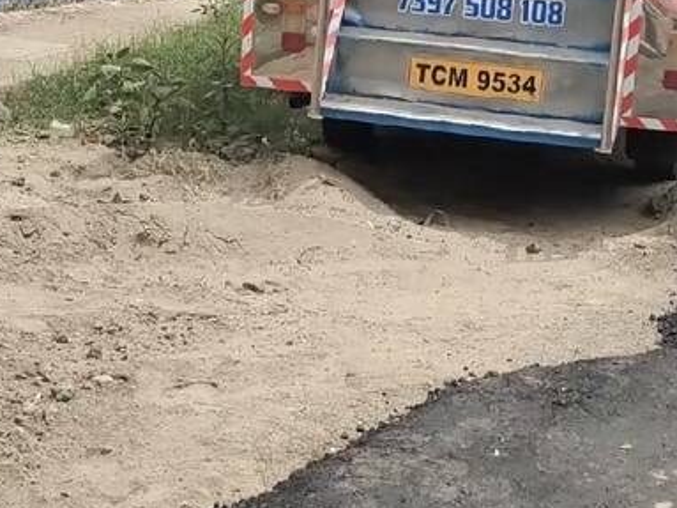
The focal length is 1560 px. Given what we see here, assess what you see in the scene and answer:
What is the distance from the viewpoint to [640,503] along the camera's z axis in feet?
14.8

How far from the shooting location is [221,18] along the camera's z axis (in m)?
11.9

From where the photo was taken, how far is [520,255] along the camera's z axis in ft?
23.6

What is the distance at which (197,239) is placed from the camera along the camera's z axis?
6845 millimetres

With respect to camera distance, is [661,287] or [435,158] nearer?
[661,287]

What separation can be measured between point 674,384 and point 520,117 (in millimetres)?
2599

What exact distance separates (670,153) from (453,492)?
4422 mm

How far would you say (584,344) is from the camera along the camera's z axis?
5924 millimetres

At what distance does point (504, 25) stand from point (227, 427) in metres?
3.65

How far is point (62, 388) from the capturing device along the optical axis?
5.13m

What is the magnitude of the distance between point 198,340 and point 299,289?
77 cm

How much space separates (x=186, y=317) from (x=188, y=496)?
153cm

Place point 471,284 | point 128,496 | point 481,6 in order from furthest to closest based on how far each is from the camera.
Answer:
point 481,6 → point 471,284 → point 128,496

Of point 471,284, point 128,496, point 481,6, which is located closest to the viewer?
point 128,496

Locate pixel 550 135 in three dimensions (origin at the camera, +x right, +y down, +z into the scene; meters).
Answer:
(1.05, -0.59, 7.72)

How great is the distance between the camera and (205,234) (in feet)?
22.7

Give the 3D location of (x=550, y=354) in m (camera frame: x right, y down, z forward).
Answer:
(0.79, 0.37, 5.77)

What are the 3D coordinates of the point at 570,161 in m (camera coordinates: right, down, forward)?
(1.41, -0.56, 9.43)

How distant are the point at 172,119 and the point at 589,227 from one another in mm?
2398

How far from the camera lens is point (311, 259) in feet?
22.2

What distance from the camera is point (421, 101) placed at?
7.92 meters

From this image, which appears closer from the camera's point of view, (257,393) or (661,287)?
(257,393)

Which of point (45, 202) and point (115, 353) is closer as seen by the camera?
point (115, 353)
